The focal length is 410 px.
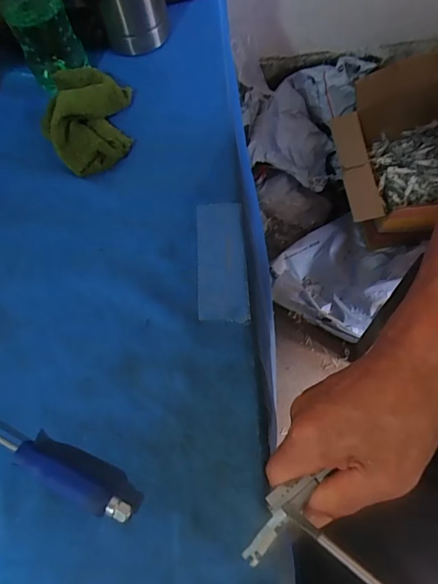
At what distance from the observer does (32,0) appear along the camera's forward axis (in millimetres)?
392

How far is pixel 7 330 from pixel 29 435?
0.09 meters

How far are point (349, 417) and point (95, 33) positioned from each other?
19.04 inches

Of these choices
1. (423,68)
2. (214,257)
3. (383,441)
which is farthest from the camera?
(423,68)

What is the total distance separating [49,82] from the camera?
0.44 m

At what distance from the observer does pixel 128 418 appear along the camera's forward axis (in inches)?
11.82

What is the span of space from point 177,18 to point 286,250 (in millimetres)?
622

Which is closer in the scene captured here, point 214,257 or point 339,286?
point 214,257

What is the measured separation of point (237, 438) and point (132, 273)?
0.16 m

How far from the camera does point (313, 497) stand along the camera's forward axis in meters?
0.26

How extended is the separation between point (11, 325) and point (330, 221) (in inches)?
33.63

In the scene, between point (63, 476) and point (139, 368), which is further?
point (139, 368)

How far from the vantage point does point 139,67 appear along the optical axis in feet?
1.52

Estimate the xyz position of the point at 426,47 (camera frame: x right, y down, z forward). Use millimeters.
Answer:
(464, -547, 917)

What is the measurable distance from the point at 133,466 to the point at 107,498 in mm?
25

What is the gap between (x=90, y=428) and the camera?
0.30 m

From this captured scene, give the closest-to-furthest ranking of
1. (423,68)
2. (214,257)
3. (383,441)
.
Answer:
(383,441)
(214,257)
(423,68)

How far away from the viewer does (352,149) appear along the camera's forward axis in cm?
97.0

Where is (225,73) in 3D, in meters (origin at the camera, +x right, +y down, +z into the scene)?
(0.007, -0.238, 0.445)

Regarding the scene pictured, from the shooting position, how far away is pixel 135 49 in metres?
0.47

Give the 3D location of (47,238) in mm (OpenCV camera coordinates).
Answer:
(-156, -48, 374)

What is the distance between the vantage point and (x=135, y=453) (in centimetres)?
29.0

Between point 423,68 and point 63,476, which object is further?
point 423,68
